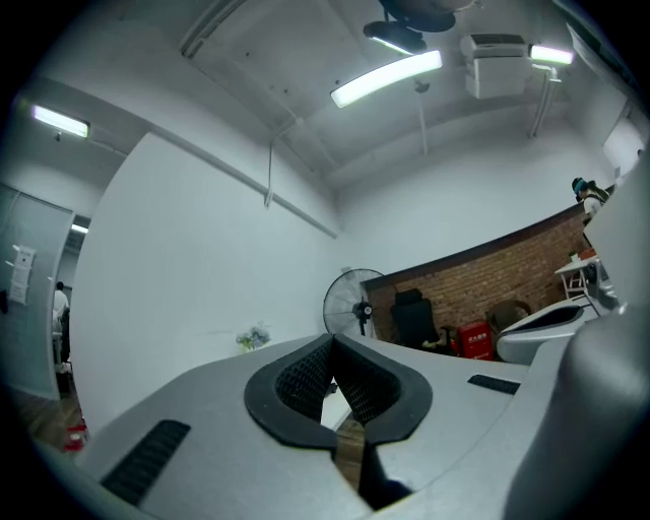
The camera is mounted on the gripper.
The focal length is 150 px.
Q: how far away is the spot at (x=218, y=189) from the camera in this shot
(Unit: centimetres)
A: About 84.4 cm.
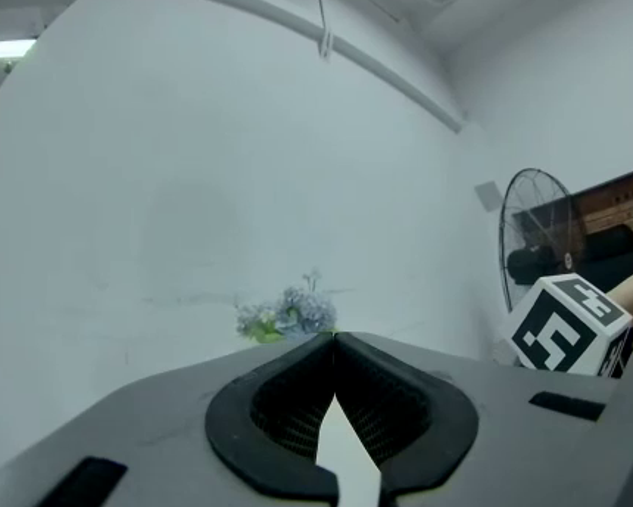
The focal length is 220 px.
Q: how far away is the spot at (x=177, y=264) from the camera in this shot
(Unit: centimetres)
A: About 41.2 cm.
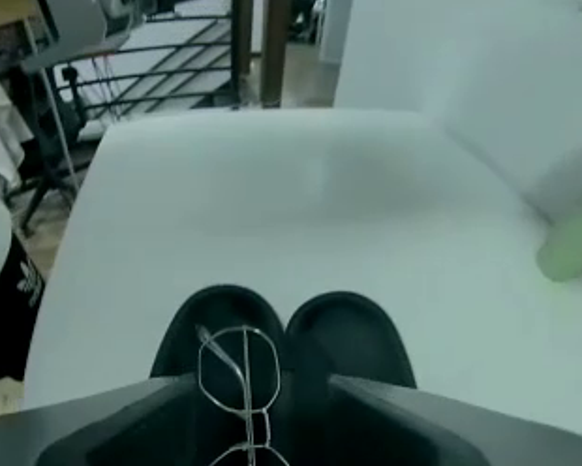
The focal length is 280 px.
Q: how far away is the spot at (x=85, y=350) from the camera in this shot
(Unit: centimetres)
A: About 15.5 cm.
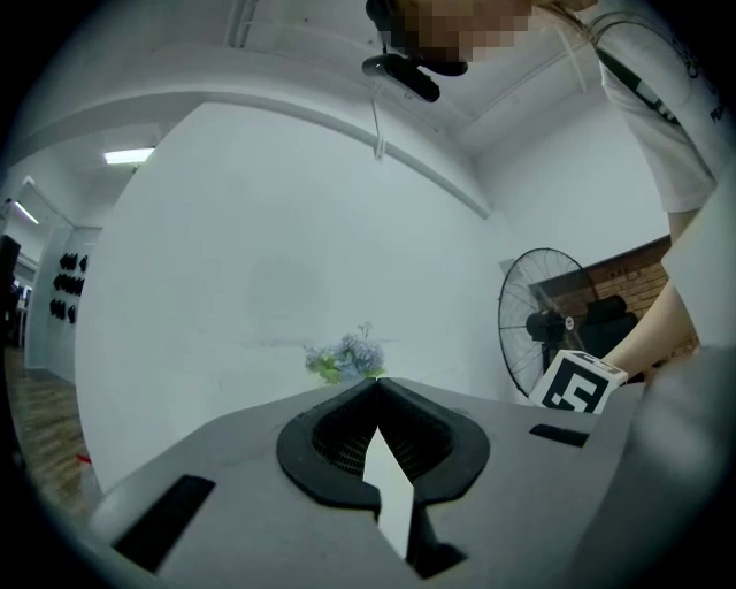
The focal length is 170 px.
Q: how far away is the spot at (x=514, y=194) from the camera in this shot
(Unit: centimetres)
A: About 128.6 cm.
